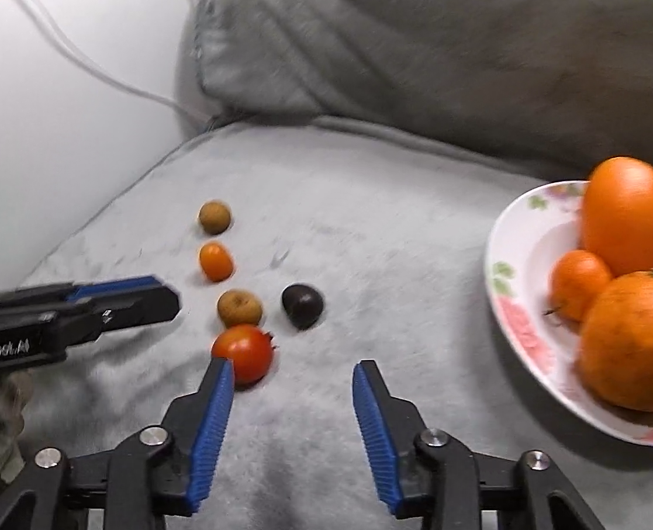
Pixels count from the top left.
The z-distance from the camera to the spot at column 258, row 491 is 13.7 cm.
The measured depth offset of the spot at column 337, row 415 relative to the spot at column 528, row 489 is 10.3 cm.
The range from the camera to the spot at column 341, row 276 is 22.8 cm.
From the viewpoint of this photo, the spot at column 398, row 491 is 6.6 cm away.
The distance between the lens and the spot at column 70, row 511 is 5.1 cm.
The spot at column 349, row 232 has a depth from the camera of 25.6 cm.
